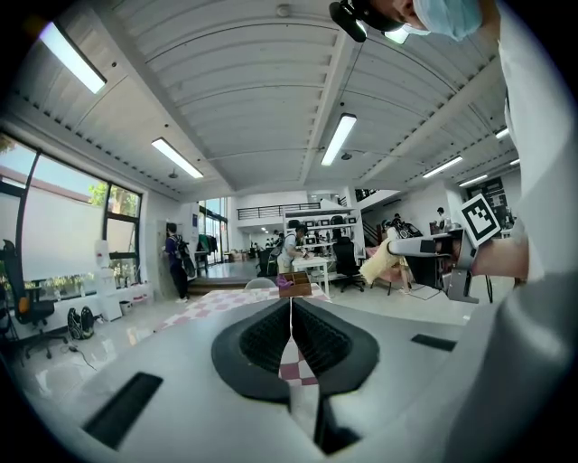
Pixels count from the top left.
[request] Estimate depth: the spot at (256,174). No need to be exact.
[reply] Depth: 333 cm.
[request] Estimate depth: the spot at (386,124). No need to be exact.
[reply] Depth: 167 cm.
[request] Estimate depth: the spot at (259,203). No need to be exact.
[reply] Depth: 541 cm.
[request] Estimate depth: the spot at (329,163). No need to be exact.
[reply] Depth: 239 cm.
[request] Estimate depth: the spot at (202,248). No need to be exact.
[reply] Depth: 455 cm.
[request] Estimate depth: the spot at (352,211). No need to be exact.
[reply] Depth: 367 cm.
